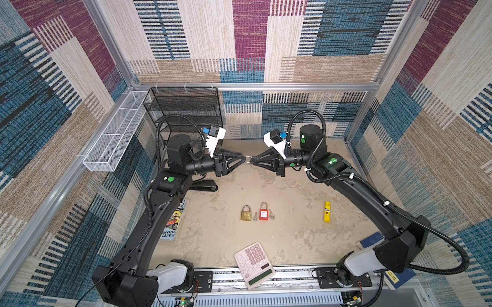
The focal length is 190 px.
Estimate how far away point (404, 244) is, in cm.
40.2
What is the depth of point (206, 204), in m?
0.96
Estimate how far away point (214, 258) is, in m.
0.80
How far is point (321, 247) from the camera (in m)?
0.82
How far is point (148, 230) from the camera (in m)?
0.43
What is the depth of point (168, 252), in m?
0.82
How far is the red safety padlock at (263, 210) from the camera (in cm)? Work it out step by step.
Opposite edges: (263, 201), (263, 220)
Physical size ~ 9.3 cm
Apparent size = 220 - 201 = 19 px
Depth = focal length * physical size / apparent size = 190 * 9.3 / 19 = 93.0 cm
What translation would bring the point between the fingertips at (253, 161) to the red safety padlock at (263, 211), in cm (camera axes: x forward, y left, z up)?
26.0, -5.5, -23.9
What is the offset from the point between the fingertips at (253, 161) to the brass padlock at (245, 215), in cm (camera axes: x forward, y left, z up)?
25.7, 2.8, -25.4
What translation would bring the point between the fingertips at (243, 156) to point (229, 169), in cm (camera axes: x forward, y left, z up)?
-4.1, 4.0, -3.8
